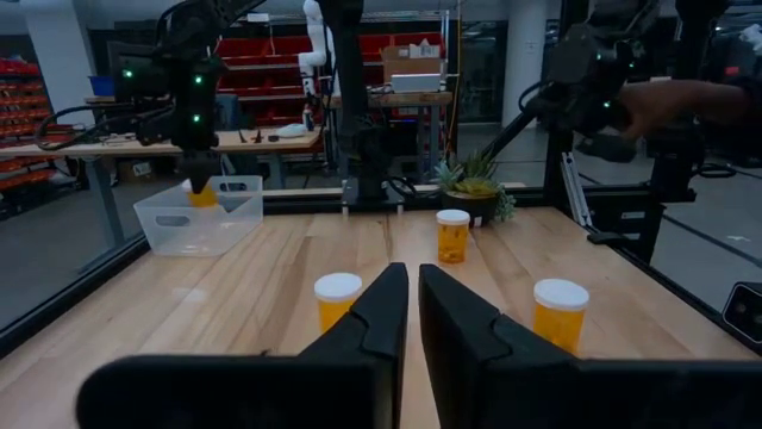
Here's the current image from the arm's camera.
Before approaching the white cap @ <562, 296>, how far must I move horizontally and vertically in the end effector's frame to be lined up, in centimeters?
14.6 centimeters right, 12.5 centimeters down
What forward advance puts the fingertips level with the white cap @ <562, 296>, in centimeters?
19.8 centimeters
